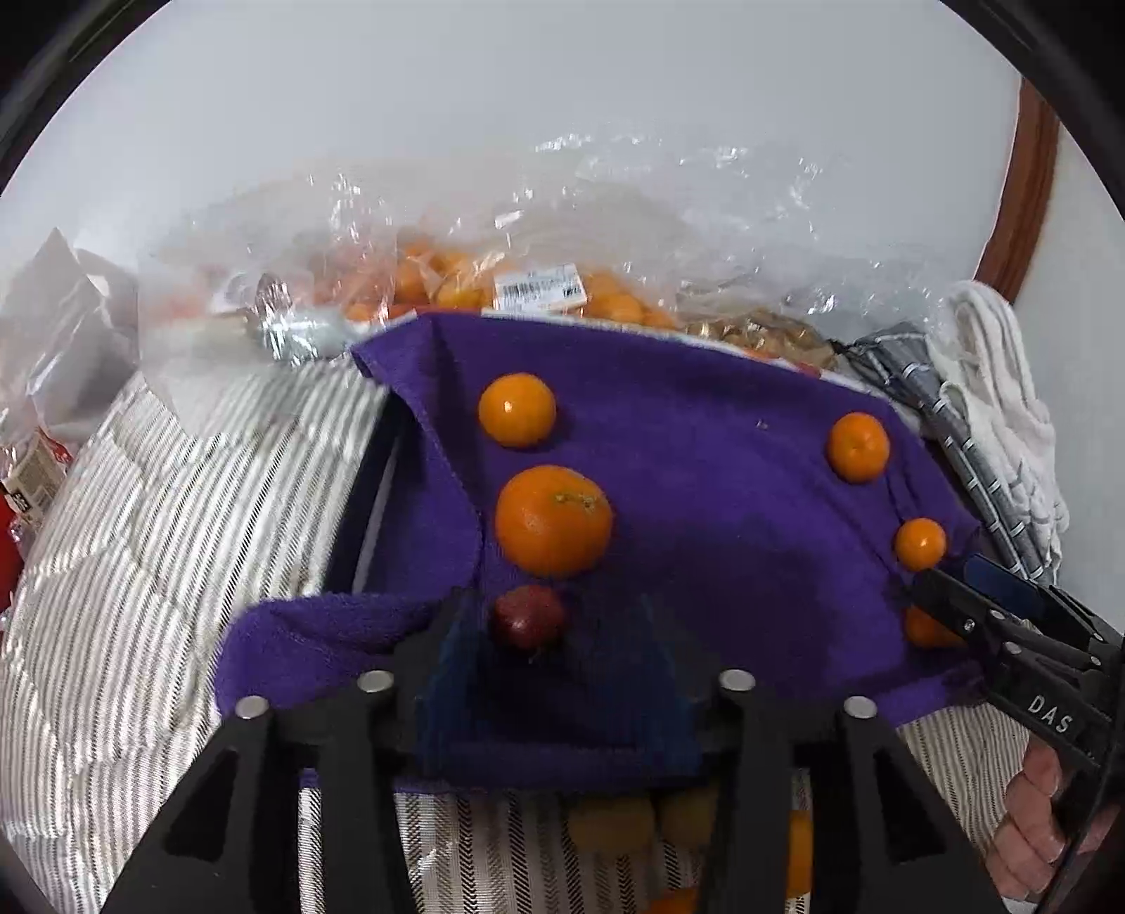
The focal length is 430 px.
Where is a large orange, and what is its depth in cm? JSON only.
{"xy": [553, 515], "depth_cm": 13.9}
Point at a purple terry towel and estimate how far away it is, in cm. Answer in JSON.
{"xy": [736, 525], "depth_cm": 18.7}
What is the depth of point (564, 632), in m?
0.14
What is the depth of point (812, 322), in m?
0.33
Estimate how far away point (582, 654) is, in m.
0.14
